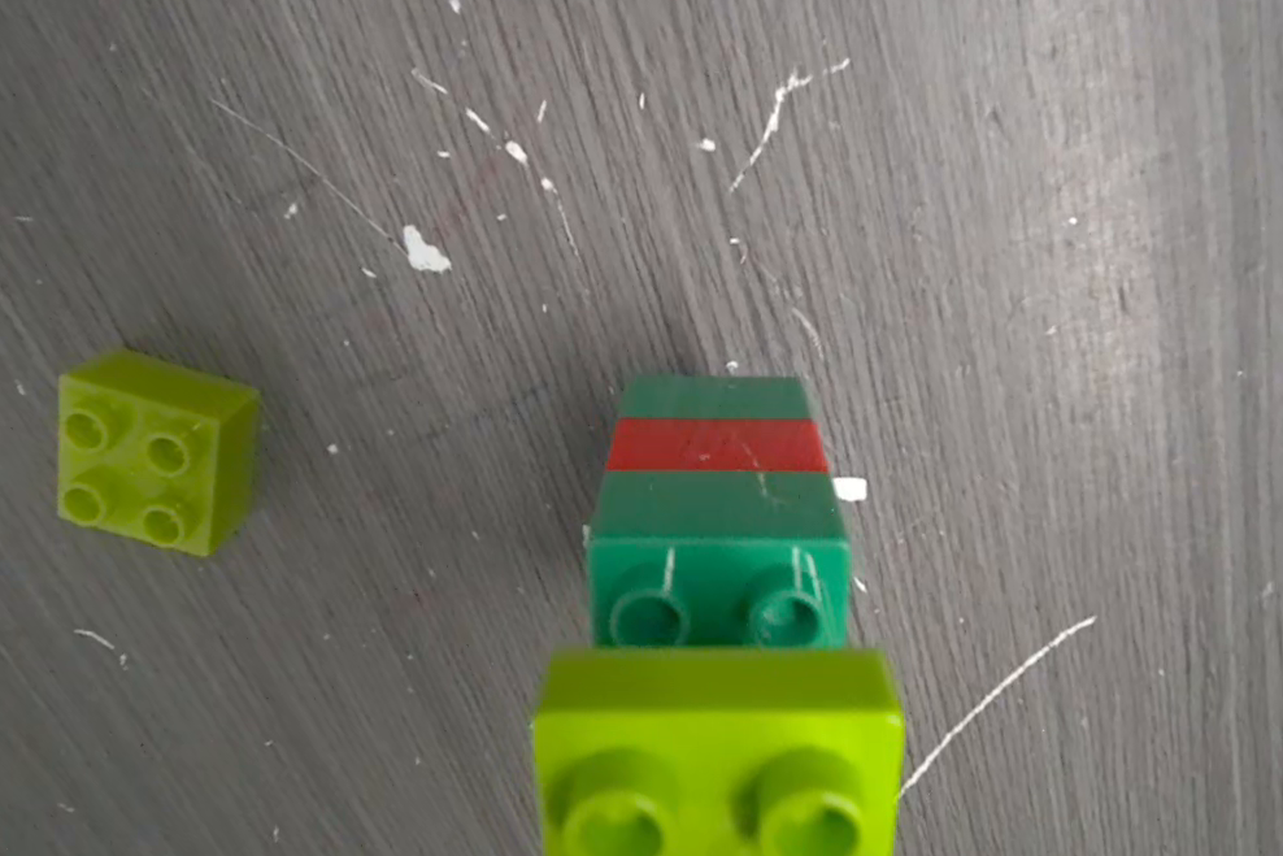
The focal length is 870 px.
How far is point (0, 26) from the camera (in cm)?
16.6
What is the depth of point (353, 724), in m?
0.228
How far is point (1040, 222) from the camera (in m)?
0.181
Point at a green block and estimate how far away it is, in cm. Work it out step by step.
Location: (153, 446)
Endpoints: (129, 536), (176, 366)
Apparent size = √((176 − 129)² + (536 − 366)²) = 176 px
Actual size ≈ 3.5 cm
Depth = focal length × actual size ÷ apparent size = 870 × 3.5 ÷ 176 = 17.3 cm
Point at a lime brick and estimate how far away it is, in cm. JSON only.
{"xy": [717, 759], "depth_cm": 6.6}
